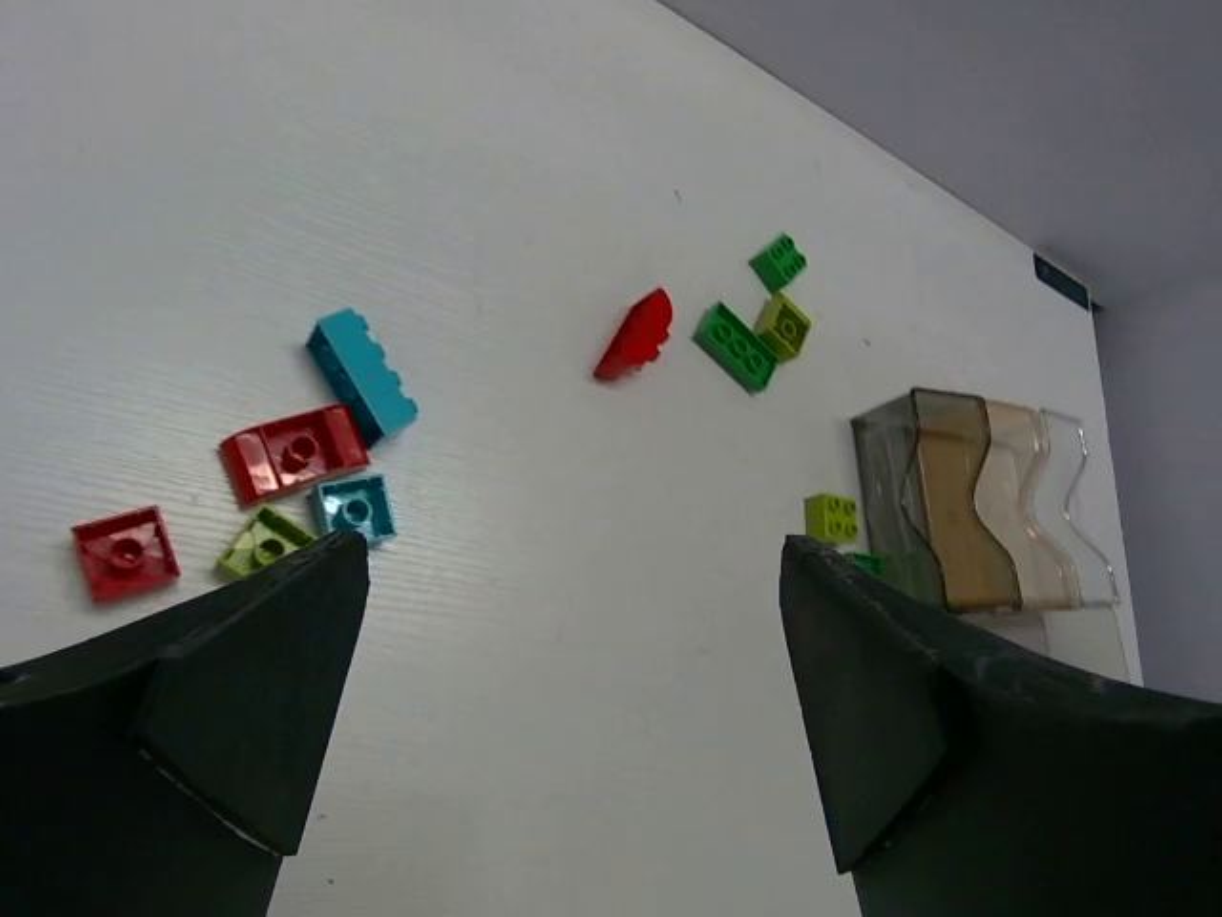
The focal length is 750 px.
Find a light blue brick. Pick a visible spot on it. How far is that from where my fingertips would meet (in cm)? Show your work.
Where the fingertips would meet: at (569, 550), depth ≈ 14.9 cm
Light blue brick: at (365, 375), depth ≈ 36.1 cm
Forward = object depth - fingertip depth = 36.1 - 14.9 = 21.2 cm
Right of the fingertips ≈ -10.6 cm
Down from the fingertips ≈ -6.0 cm
Total distance = √(forward² + right² + down²) = √(21.2² + (-10.6)² + (-6.0)²) = 24.4 cm
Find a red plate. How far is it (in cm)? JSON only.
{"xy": [293, 453], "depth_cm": 34.5}
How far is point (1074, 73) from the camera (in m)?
0.617
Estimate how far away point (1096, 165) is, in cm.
70.9
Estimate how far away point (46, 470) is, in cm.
31.3
